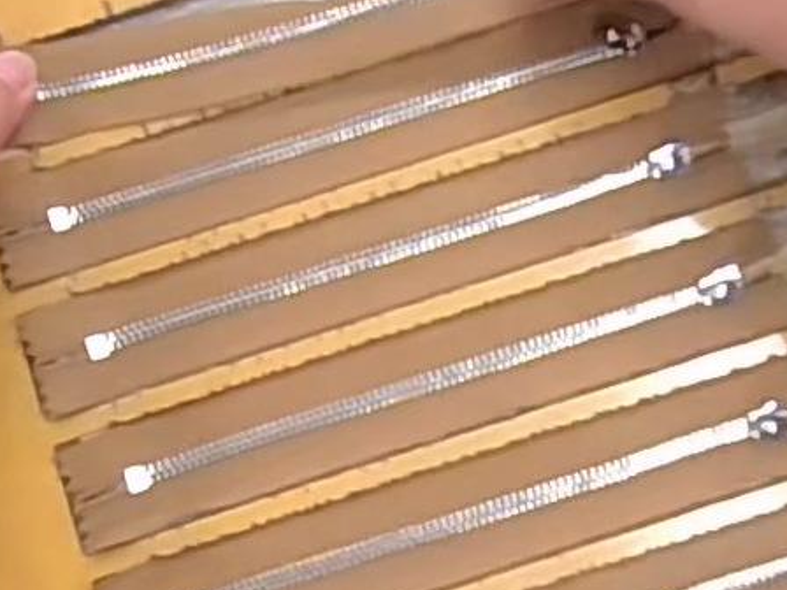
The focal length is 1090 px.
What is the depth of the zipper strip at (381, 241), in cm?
33.3
